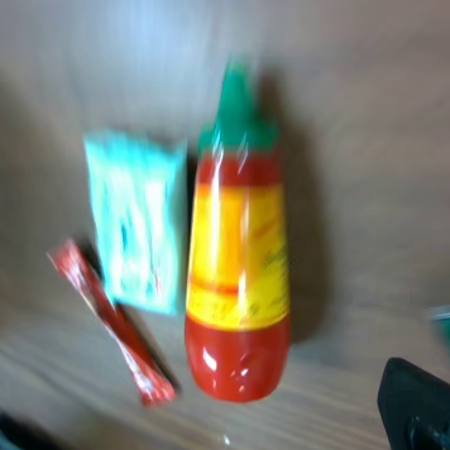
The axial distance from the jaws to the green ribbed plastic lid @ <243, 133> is 5.4 inches.
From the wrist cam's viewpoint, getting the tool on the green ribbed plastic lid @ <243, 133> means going up.
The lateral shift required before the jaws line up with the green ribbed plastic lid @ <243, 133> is 1.2 inches to the right.
